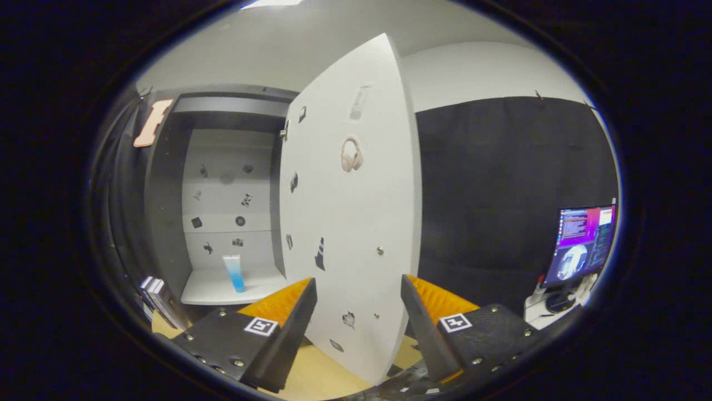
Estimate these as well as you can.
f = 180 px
> What's the depth of point (502, 139) in this frame (cm)?
60.4 cm
> What's the depth to the blue-and-white squeeze tube near (233, 273) (cm)?
37.1 cm
> Check whether the grey-framed cabinet near (223, 211) lies at a greater depth than point (350, 317). Write 1 for yes and 0 for no.
1
> Is the distance from the camera to point (387, 254) smaller than the distance from the camera to point (332, 145)? Write 1 for yes and 0 for no.
1
> What's the depth of point (204, 183) in this frame (cm)?
47.8 cm
> Estimate how far point (351, 182) lies from the grey-framed cabinet near (223, 211) in the physical scene. Use cm.
58.5 cm
> How far is point (502, 139) located from the blue-and-white squeeze tube near (233, 273) (cm)?
118.7 cm
